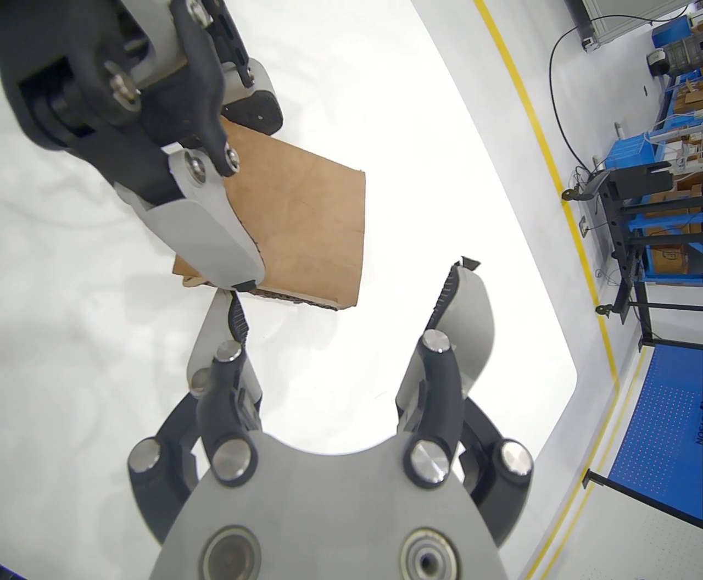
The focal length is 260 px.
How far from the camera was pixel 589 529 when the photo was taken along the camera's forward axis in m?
1.76

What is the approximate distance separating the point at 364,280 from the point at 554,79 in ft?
7.66

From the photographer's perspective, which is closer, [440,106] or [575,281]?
[440,106]

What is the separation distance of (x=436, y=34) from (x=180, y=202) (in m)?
1.62

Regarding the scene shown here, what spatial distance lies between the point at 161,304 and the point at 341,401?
0.580ft

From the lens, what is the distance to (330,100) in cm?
22.8

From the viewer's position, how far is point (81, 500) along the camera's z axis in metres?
0.17

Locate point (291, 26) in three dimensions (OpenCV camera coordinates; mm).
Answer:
(-35, -219, 210)

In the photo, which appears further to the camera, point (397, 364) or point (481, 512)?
point (397, 364)

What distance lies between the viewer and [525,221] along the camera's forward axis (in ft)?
4.68

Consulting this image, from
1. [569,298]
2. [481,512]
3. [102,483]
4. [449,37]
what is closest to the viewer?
[481,512]

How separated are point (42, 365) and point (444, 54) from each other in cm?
164.7

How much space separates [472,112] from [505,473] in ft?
5.20

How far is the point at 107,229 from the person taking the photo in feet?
0.57

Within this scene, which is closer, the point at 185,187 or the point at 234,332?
the point at 185,187

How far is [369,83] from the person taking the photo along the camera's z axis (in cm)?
24.3

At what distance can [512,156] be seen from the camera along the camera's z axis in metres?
1.36

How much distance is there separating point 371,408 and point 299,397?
0.08 meters

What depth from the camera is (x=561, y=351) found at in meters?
0.42

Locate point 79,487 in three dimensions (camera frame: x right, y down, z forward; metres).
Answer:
(-0.181, 0.146, 0.173)

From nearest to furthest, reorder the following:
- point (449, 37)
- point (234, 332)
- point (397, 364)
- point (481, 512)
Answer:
point (481, 512) < point (234, 332) < point (397, 364) < point (449, 37)

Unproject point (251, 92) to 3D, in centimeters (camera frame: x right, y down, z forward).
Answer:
(-4.1, -9.5, 12.7)

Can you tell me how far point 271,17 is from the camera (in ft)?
0.67
